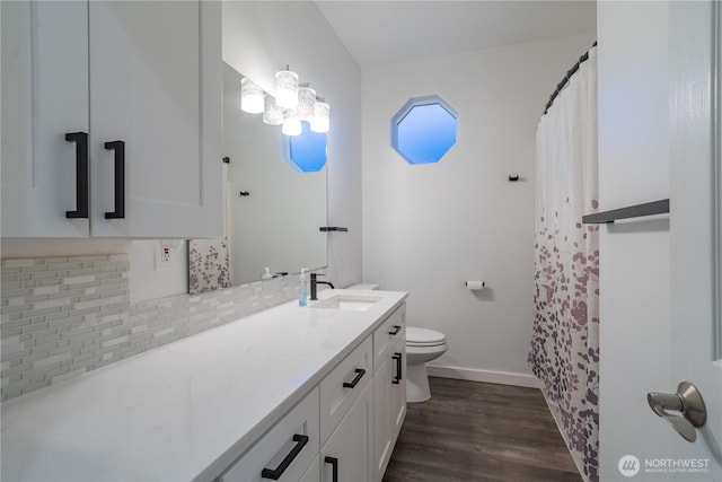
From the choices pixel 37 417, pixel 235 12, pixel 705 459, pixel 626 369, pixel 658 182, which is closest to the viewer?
pixel 705 459

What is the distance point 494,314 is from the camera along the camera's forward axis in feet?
9.07

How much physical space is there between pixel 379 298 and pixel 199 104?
1390 mm

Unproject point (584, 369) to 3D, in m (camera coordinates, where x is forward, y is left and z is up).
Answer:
(1.57, -1.05, -0.60)

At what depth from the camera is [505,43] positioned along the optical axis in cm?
266

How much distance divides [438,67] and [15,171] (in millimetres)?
2984

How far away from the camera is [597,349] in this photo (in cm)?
146

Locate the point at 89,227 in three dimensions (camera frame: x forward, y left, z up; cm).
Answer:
(60, 48, 2)

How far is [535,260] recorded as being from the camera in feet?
8.56

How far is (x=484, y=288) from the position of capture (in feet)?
9.12

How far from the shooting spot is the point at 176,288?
3.84 ft

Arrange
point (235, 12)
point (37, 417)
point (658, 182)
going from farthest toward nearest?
1. point (235, 12)
2. point (658, 182)
3. point (37, 417)

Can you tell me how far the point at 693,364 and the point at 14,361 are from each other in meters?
1.31

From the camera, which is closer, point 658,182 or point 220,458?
point 220,458

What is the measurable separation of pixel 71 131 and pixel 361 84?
284cm

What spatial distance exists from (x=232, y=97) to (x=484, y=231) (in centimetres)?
213

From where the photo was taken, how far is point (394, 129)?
120 inches

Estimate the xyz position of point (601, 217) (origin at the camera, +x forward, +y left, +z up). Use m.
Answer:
(1.09, -0.78, 0.08)

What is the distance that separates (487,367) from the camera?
9.16 feet

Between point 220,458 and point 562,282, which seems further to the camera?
point 562,282

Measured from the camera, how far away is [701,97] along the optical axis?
0.50 metres

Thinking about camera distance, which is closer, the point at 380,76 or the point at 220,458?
the point at 220,458

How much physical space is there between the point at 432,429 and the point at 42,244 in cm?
212
